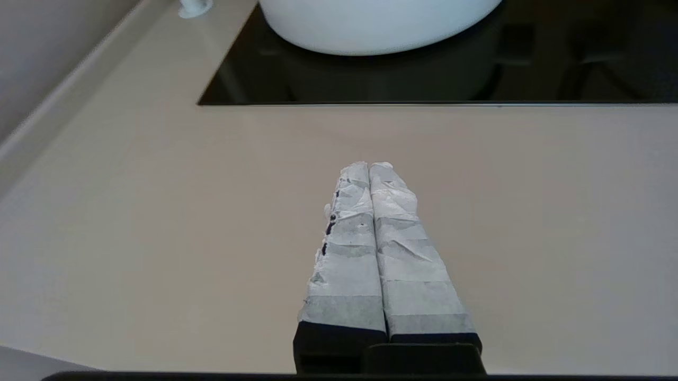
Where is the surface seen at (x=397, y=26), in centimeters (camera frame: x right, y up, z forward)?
(5.9, 17.6, 35.9)

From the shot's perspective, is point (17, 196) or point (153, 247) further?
point (17, 196)

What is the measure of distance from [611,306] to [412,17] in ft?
1.001

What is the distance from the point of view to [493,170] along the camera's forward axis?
11.04 inches

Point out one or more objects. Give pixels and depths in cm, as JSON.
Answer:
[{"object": "beige countertop", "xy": [159, 238], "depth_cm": 30.9}]

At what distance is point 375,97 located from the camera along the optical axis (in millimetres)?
351

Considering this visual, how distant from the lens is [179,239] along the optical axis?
1.000 ft

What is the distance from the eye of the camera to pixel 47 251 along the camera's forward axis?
32.3 centimetres

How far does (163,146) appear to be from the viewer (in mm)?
379

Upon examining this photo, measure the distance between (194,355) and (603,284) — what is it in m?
0.280

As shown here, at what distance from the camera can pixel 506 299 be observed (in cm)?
22.5

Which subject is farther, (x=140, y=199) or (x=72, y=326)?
(x=140, y=199)

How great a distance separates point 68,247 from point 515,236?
390 millimetres

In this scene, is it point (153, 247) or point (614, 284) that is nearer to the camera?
point (614, 284)

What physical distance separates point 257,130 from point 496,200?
240mm

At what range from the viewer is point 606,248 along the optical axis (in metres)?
0.232

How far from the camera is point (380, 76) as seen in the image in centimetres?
36.7

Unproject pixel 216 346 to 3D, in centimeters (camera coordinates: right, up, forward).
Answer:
(-8.8, -10.8, 24.5)
